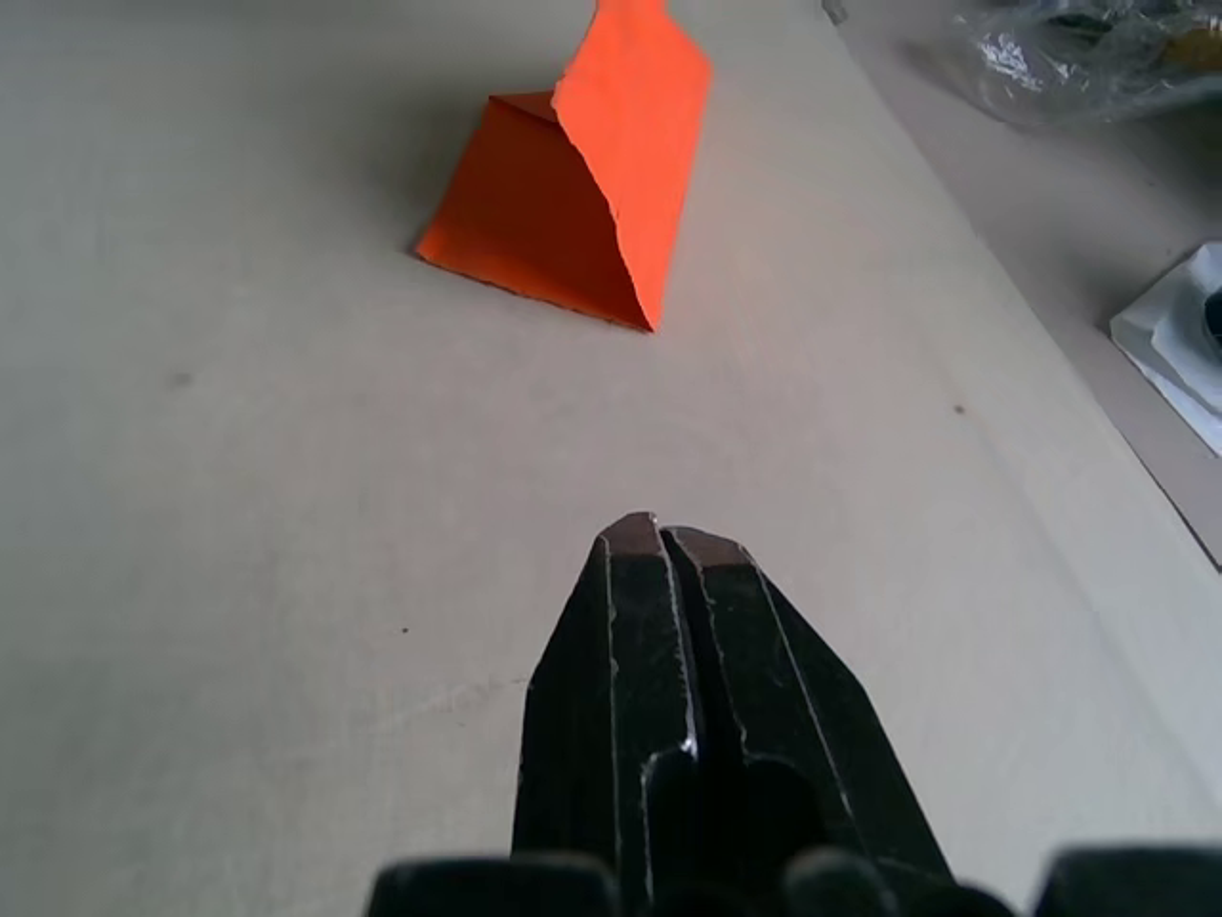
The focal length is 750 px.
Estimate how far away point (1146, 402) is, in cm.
28.1
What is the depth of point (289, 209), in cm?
20.9
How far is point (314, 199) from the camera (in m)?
0.213
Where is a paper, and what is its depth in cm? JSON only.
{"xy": [592, 132], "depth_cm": 19.3}
